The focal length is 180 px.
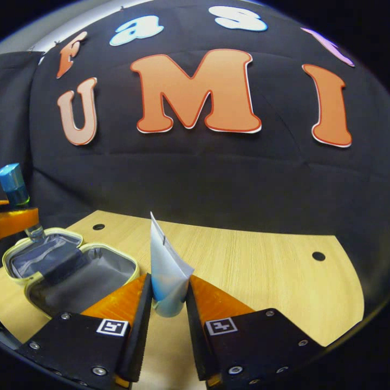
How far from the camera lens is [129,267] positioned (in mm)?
392

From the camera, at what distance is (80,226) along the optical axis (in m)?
0.63

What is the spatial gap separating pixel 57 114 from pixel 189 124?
634 mm

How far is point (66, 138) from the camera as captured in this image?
57.6 centimetres

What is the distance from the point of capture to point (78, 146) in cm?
58.0

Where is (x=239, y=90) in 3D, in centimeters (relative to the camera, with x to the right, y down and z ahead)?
(13.2, -31.2, 37.8)

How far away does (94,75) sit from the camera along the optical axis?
1.366ft

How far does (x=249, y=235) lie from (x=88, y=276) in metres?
0.56

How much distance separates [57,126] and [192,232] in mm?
814

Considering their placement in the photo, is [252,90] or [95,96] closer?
[252,90]

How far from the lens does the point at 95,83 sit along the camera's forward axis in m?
0.43

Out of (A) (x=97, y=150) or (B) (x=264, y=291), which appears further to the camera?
(A) (x=97, y=150)

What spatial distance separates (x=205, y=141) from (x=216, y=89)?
0.18m

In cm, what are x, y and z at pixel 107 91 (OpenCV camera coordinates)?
(-28.0, -41.0, 44.4)

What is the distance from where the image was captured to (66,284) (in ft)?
1.00

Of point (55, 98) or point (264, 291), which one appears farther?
point (55, 98)

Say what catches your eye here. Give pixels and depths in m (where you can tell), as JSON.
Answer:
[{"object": "bottle", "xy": [14, 187]}, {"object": "wooden table", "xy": [249, 264], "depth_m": 0.465}]

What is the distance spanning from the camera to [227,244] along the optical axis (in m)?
0.56
